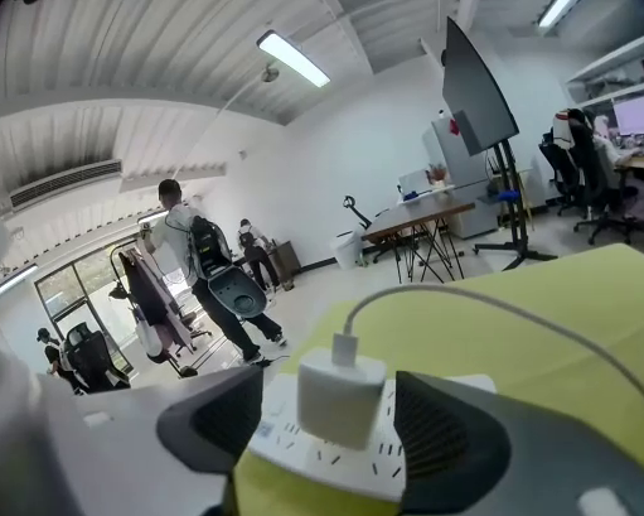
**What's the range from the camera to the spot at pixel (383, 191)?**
2870 mm

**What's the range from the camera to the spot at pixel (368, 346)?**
229 mm

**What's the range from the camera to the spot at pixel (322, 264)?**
3774 mm

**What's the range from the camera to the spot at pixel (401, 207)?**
1555 mm

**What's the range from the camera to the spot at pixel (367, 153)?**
2774 mm

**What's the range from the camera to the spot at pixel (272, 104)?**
2572 mm

